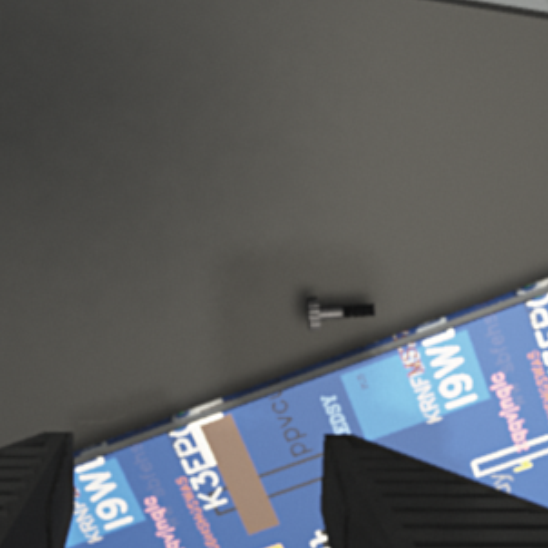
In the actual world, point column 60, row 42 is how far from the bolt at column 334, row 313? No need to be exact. 11 cm
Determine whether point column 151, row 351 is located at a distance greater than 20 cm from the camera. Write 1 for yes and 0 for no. 1
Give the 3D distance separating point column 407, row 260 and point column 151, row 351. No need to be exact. 8 cm
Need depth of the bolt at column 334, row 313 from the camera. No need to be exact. 26 cm
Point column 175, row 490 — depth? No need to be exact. 27 cm
